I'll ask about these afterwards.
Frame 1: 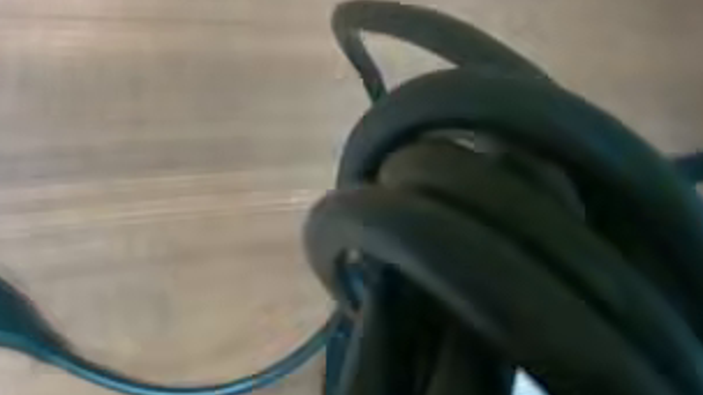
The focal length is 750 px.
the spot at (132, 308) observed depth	31.1 cm
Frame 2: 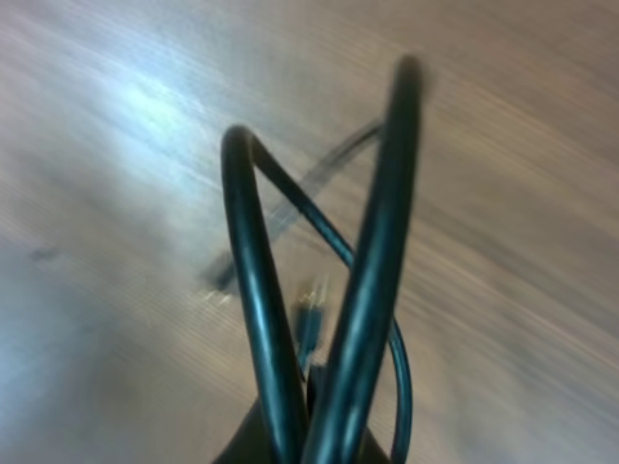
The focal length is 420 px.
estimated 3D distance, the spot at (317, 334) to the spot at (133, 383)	12.2 cm
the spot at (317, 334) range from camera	26.3 cm
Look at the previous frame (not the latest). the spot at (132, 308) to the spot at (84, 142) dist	7.1 cm
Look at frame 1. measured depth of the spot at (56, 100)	31.9 cm
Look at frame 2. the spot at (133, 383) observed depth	26.4 cm
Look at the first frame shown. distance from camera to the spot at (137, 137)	32.9 cm
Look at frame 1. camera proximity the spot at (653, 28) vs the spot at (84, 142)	the spot at (84, 142)
